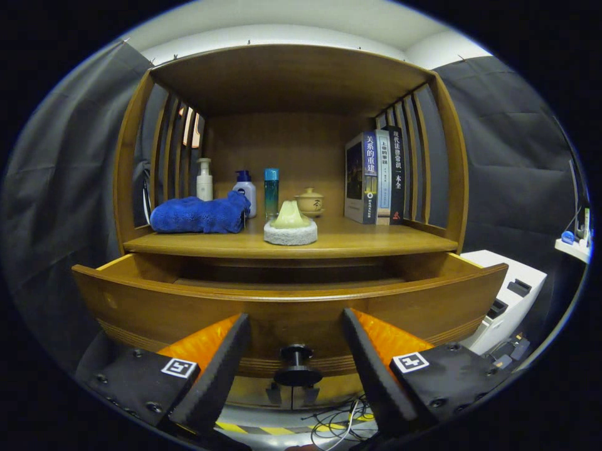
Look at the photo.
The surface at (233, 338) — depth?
10.3 centimeters
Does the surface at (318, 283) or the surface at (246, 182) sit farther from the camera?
The surface at (246, 182)
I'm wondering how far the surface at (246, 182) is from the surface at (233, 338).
48.5 centimeters
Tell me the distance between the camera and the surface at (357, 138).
47.2 centimeters
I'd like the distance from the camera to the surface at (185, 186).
47.3 centimeters
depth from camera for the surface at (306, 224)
28.8 centimeters
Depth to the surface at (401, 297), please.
15.1 centimeters
